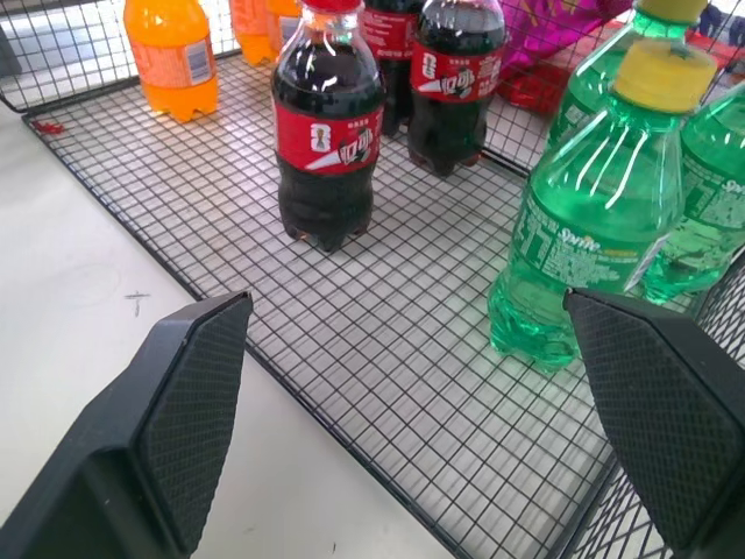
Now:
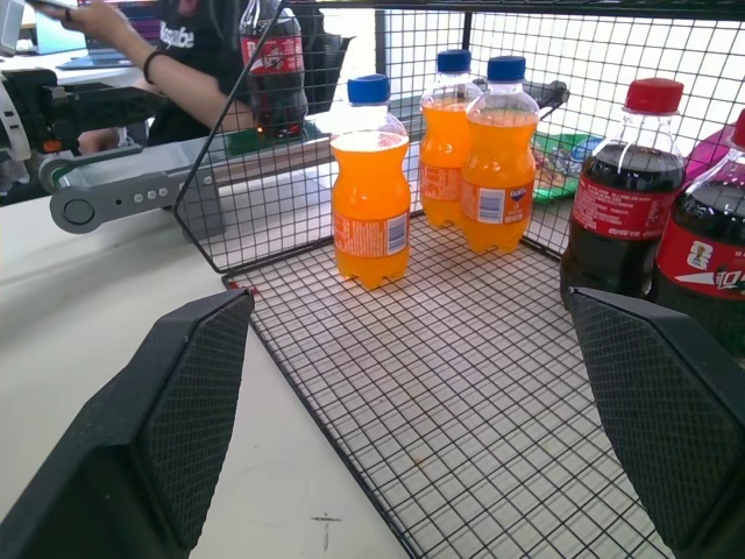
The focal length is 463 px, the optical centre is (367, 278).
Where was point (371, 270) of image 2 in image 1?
[180, 102]
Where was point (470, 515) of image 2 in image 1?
[260, 281]
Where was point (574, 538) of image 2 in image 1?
[336, 286]
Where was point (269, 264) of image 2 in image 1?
[76, 103]
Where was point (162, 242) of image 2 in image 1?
out of view
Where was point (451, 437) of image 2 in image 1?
[249, 232]
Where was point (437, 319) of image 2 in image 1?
[245, 145]
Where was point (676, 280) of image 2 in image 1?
[423, 90]
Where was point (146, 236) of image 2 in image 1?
out of view
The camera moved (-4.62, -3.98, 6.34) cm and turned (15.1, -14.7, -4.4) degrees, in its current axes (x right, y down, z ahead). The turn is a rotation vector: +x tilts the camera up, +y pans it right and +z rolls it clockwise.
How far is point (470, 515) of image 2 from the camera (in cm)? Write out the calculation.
Same point in image 1: (260, 281)
Lens distortion: small
Corrected for the turn = (260, 281) rotated by (-15.1, 14.7, 4.4) degrees = (375, 401)
Disparity in y = 401 - 515 = -114 px
Pixels from centre = 401 - 278 = 123 px
Depth = (focal length · move down - pixels from centre · move ahead) / disparity = (463 · (-3.98) - 123 · 6.34) / (-114) = (-1842.74 - 779.82) / (-114) = -2622.56 / (-114) = 23.0 cm
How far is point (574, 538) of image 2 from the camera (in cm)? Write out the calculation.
Same point in image 1: (336, 286)
Lens distortion: small
Corrected for the turn = (336, 286) rotated by (-15.1, 14.7, 4.4) degrees = (452, 415)
Disparity in y = 415 - 538 = -123 px
Pixels from centre = 415 - 278 = 137 px
Depth = (focal length · move down - pixels from centre · move ahead) / disparity = (463 · (-3.98) - 137 · 6.34) / (-123) = (-1842.74 - 868.58) / (-123) = -2711.32 / (-123) = 22.0 cm
